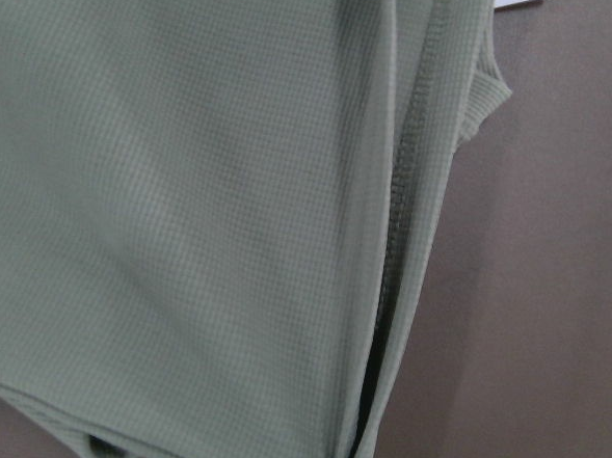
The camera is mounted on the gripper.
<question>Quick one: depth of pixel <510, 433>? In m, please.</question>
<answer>Estimated at 0.174m.</answer>
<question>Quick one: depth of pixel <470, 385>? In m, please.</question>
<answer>Estimated at 0.176m.</answer>
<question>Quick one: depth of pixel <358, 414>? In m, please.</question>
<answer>Estimated at 0.153m.</answer>
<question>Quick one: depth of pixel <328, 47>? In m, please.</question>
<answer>Estimated at 0.180m.</answer>
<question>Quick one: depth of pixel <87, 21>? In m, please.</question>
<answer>Estimated at 0.176m.</answer>
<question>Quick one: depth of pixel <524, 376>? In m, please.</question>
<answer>Estimated at 0.176m.</answer>
